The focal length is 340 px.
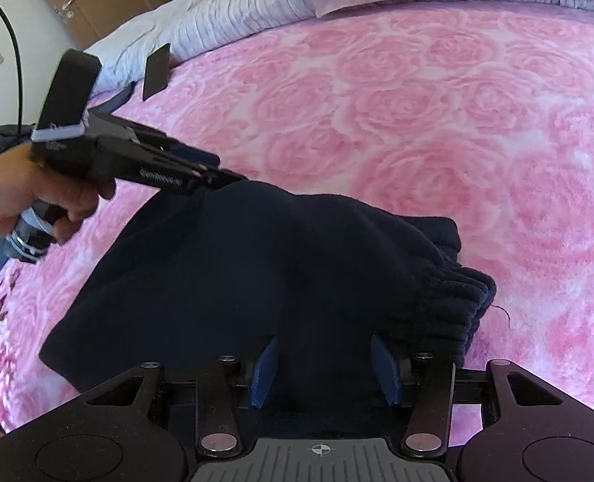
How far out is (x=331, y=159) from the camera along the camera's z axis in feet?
1.008

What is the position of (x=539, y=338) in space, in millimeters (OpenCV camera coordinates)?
(134, 53, 149)

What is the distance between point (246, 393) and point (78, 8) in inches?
100.04

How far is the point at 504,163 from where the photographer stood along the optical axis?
0.232m

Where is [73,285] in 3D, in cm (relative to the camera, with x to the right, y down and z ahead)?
(-27.4, 5.1, 35.1)

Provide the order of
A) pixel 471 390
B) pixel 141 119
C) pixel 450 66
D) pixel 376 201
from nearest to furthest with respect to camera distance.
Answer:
pixel 471 390, pixel 376 201, pixel 450 66, pixel 141 119

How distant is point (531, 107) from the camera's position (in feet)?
0.842

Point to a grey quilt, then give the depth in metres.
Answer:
(228, 15), 0.651 metres

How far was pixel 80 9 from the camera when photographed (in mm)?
1500

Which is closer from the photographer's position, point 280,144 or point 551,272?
point 551,272

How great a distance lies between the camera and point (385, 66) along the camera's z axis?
15.11 inches

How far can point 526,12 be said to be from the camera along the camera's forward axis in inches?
14.56

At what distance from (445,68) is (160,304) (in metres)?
0.384

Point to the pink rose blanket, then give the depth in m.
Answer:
(484, 146), 0.250 m

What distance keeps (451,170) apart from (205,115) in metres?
0.373

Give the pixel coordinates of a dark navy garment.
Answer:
(238,272)

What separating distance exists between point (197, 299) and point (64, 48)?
7.949 ft

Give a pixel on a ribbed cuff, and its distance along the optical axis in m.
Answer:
[456, 304], 0.125 m

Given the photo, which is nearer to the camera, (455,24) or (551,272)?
(551,272)

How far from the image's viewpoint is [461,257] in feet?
0.654

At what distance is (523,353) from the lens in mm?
149
